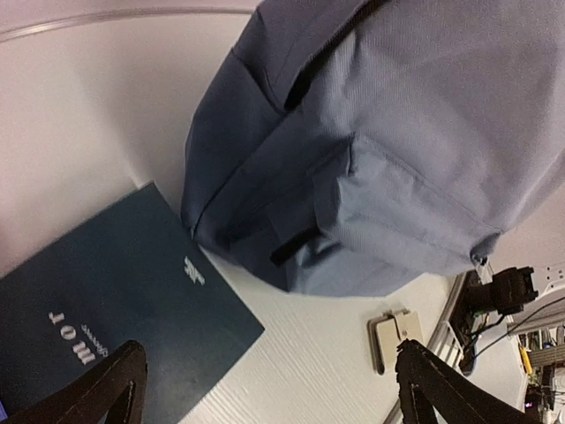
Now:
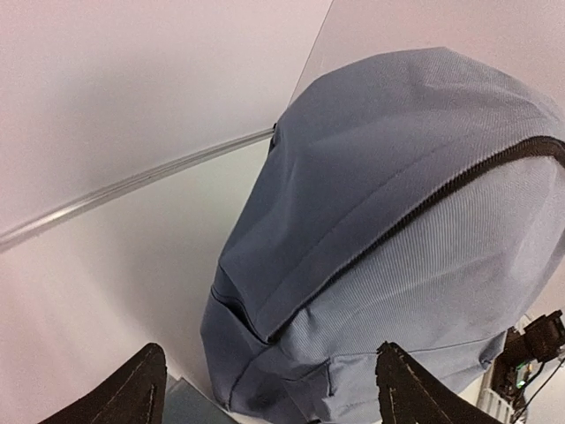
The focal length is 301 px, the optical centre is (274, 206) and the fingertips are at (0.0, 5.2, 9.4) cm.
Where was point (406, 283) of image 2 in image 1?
[464, 39]
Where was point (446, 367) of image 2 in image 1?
[445, 237]
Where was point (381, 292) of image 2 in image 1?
[439, 43]
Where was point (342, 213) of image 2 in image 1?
out of view
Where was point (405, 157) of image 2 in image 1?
out of view
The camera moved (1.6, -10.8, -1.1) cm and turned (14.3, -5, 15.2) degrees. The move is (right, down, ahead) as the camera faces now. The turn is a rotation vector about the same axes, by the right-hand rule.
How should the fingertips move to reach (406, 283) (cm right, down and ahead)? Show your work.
In image 1: (464, 39)
Lens distortion: too large to triangulate
Estimated depth ≈ 13.3 cm
Right of the camera ≈ 6.4 cm
Down from the camera ≈ 3.7 cm
Offset = (right, down, depth) - fingertips = (6.4, 3.7, 13.3) - (0.0, 5.2, 9.4) = (6.4, -1.5, 3.9) cm
Between the fingers? no
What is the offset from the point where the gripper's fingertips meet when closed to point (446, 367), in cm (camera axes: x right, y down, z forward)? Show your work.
In image 1: (445, 237)
Lens distortion: too large to triangulate
Estimated depth ≈ 20.3 cm
Right of the camera ≈ 14.6 cm
Down from the camera ≈ 13.8 cm
Offset = (right, down, depth) - fingertips = (14.6, 13.8, 20.3) - (0.0, 5.2, 9.4) = (14.6, 8.6, 10.9) cm
Between the fingers? no
